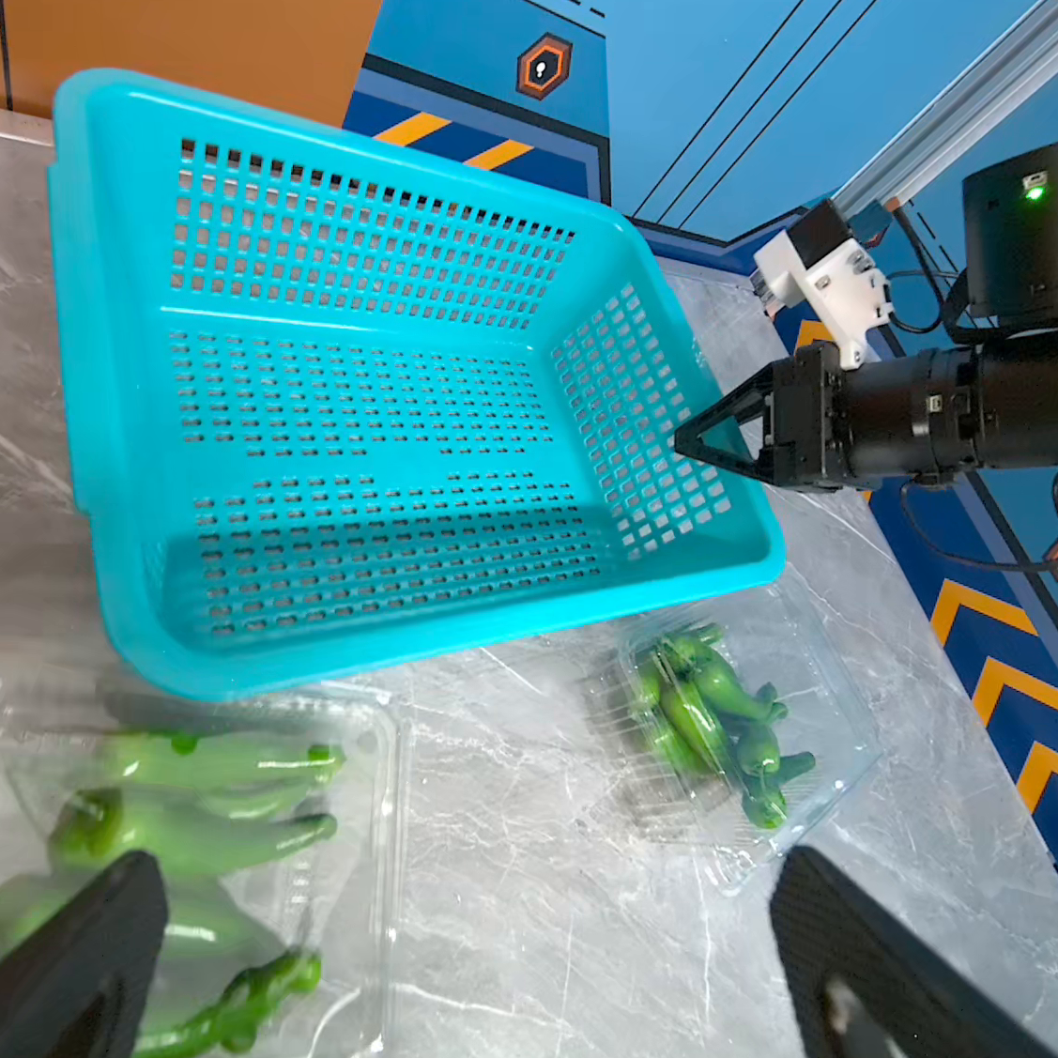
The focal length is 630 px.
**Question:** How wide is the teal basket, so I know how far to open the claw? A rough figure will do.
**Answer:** roughly 0.25 m

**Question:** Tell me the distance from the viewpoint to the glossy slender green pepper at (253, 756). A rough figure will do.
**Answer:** roughly 0.28 m

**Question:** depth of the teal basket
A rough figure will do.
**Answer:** roughly 0.41 m

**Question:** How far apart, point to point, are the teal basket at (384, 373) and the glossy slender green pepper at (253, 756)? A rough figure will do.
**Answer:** roughly 0.23 m

